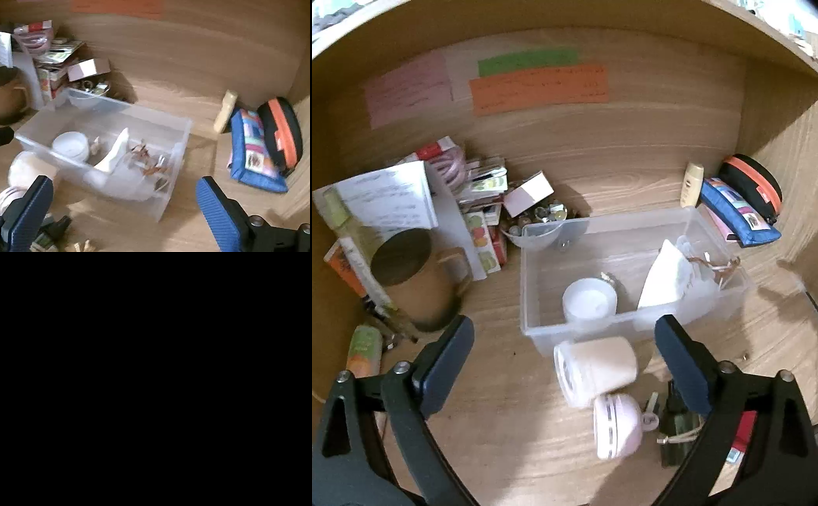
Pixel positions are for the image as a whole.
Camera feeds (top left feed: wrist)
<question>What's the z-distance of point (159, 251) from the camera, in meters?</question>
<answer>roughly 0.248 m</answer>
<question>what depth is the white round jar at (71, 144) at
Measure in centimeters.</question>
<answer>roughly 33.1 cm</answer>
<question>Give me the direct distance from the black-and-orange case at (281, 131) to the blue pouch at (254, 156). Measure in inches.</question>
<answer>roughly 2.7 in</answer>
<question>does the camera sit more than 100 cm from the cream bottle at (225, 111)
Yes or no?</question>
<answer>no</answer>
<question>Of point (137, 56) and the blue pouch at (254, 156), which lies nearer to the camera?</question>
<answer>the blue pouch at (254, 156)</answer>
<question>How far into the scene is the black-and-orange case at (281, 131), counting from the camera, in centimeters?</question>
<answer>roughly 31.1 cm</answer>
